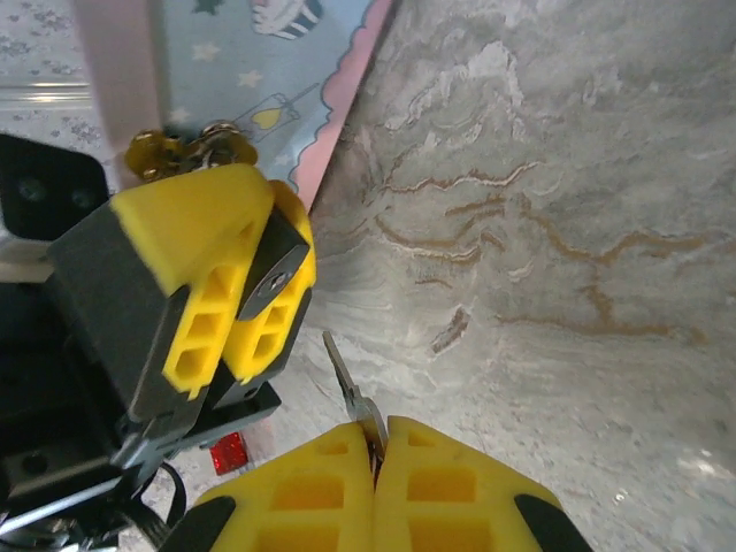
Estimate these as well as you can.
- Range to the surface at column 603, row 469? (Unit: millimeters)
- 97 millimeters
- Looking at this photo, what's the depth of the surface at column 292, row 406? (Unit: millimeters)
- 314 millimeters
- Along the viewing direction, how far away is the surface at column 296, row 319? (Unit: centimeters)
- 15.8 centimeters
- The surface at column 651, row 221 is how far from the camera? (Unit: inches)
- 3.0 inches
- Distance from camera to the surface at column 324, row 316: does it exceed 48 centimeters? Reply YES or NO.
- NO
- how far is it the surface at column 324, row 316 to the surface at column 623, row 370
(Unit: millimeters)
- 154 millimeters
